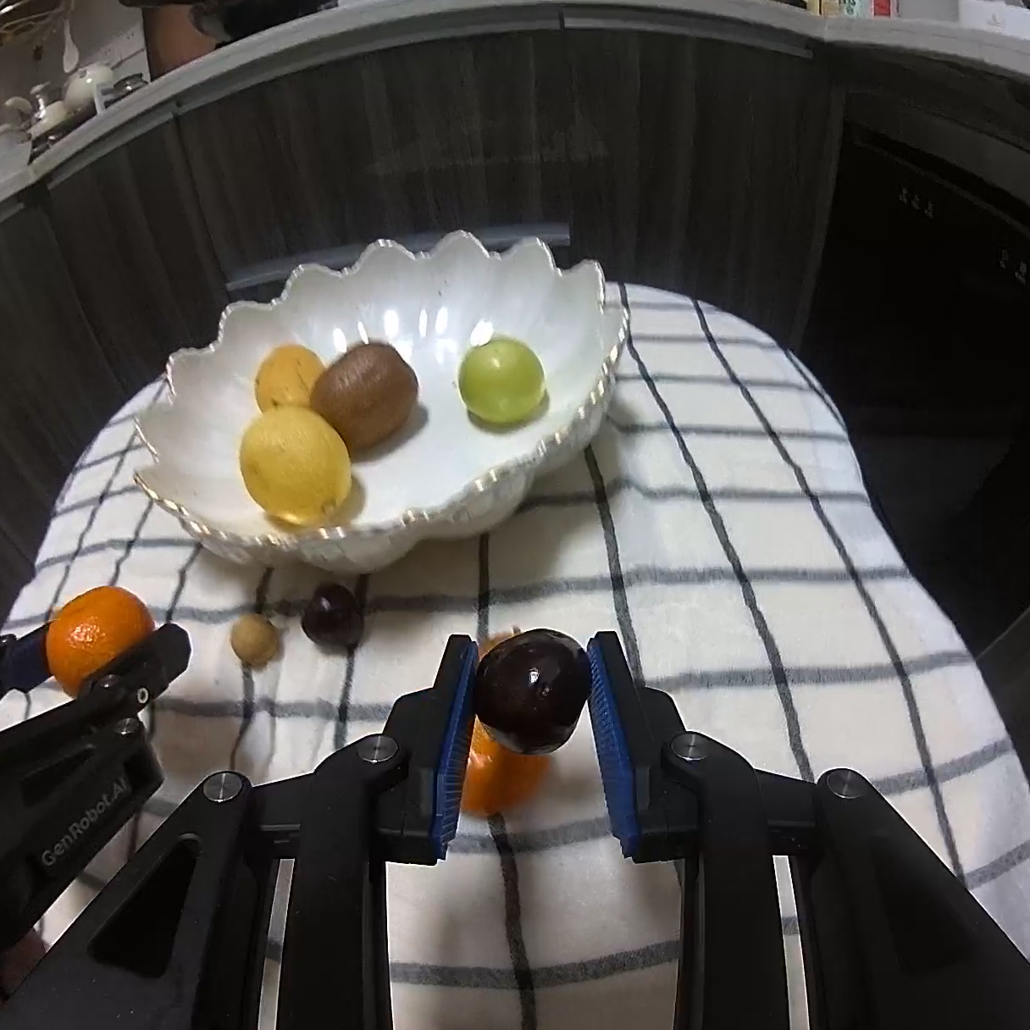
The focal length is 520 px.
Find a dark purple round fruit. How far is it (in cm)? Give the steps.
Pixel: (534, 676)
Opposite edges: (479, 666), (580, 711)
Size in the image = sqrt((580 - 479)^2 + (711 - 666)^2) = 111 px
True size: about 2.4 cm
Distance = focal length * true size / size in the image = 520 * 2.4 / 111 = 11.2 cm
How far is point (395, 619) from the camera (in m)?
0.23
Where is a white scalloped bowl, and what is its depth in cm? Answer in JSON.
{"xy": [407, 297], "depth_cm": 36.6}
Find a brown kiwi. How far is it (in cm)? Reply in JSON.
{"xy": [364, 393], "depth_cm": 26.2}
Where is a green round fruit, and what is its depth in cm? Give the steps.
Pixel: (501, 381)
Opposite edges: (483, 343), (520, 421)
Size in the image = sqrt((520 - 483)^2 + (421 - 343)^2) = 86 px
True size: about 4.7 cm
Distance = focal length * true size / size in the image = 520 * 4.7 / 86 = 28.4 cm
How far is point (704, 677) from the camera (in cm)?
19.7
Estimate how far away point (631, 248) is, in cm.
72.4
